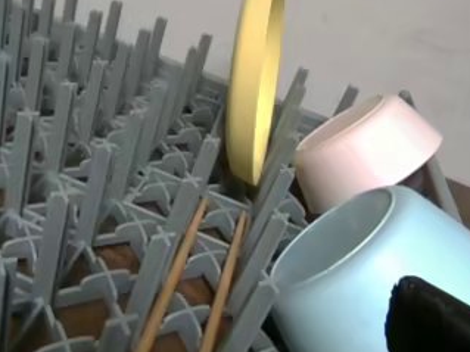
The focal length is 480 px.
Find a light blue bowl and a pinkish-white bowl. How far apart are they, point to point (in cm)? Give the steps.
Light blue bowl: at (386, 237), depth ≈ 22.0 cm
Pinkish-white bowl: at (376, 142), depth ≈ 34.0 cm
Offset across the image ≈ 6.4 cm
Depth offset = 34.0 - 22.0 = 12.0 cm
Total distance = √(offset across the image² + depth offset²) = √(6.4² + 12.0²) = 13.6 cm
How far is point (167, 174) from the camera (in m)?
0.408
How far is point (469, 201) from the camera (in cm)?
55.0
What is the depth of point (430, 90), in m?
0.559
